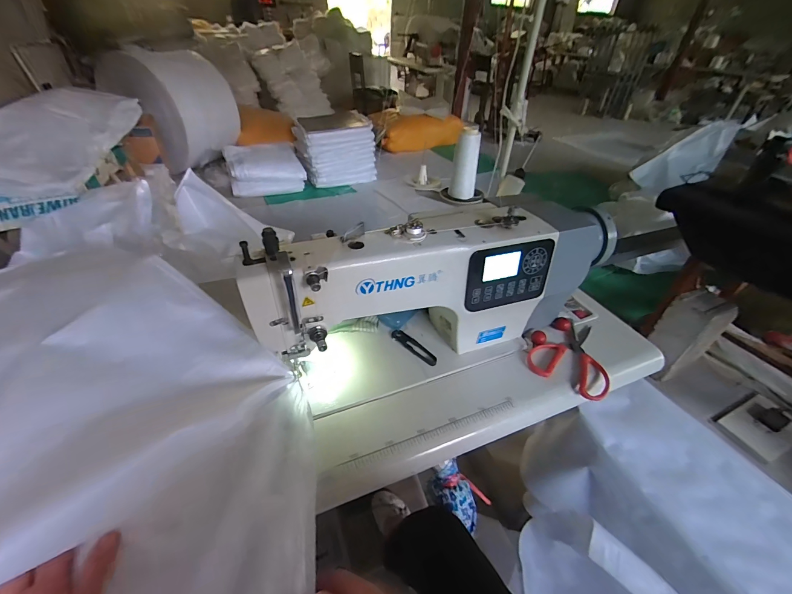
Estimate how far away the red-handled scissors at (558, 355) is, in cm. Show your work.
Opposite edges: (540, 330), (590, 401)
Real size across the view ≈ 15.9 cm
Size in the image = √((590 - 540)² + (401 - 330)²) = 87 px
Focal length ≈ 340 px
Depth = focal length · real size / size in the image = 340 · 15.9 / 87 = 62.1 cm
